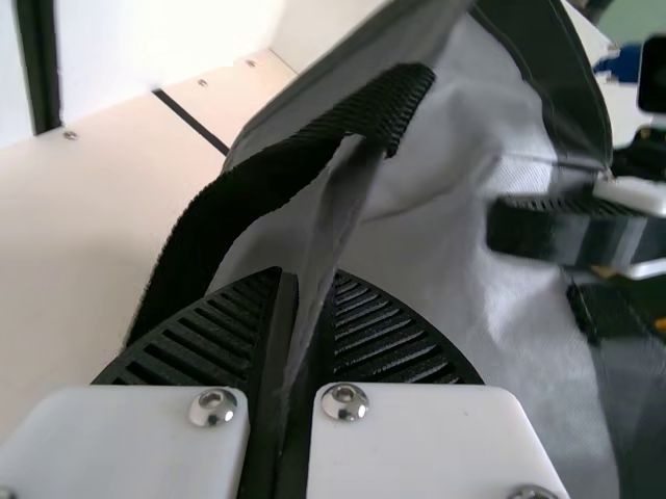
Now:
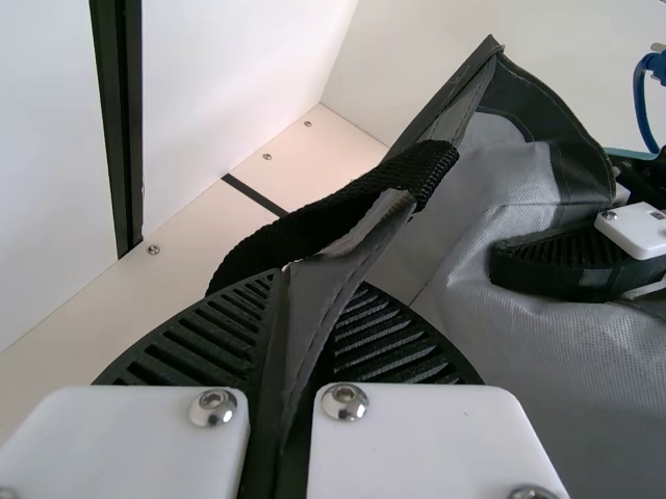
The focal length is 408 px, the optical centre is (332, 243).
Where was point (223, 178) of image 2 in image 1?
[154, 92]
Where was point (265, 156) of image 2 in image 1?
[201, 82]
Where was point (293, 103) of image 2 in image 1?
[236, 39]
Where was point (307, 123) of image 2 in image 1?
[251, 63]
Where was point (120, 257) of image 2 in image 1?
[35, 134]
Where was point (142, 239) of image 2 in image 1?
[60, 124]
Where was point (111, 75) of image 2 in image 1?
out of view
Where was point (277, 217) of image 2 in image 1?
[197, 134]
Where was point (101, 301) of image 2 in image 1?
[9, 165]
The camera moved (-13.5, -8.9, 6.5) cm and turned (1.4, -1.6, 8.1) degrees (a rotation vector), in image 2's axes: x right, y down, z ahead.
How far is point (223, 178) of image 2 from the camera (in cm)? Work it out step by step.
In image 1: (154, 92)
Lens distortion: small
Corrected for the turn = (154, 92) rotated by (-1.4, 1.6, -8.1) degrees = (150, 130)
Disparity in x = 150 − 223 = -73 px
Pixels from centre = 150 − 332 = -182 px
Depth = (focal length × move right − pixels from centre × move ahead) / disparity = (408 × (-13.5) − (-182) × 6.5) / (-73) = (-5508 − (-1183)) / (-73) = -4325 / (-73) = 59.2 cm
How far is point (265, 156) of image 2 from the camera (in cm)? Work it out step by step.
In image 1: (201, 82)
Lens distortion: small
Corrected for the turn = (201, 82) rotated by (-1.4, 1.6, -8.1) degrees = (194, 114)
Disparity in x = 194 − 265 = -71 px
Pixels from centre = 194 − 332 = -138 px
Depth = (focal length × move right − pixels from centre × move ahead) / disparity = (408 × (-13.5) − (-138) × 6.5) / (-71) = (-5508 − (-897)) / (-71) = -4611 / (-71) = 64.9 cm
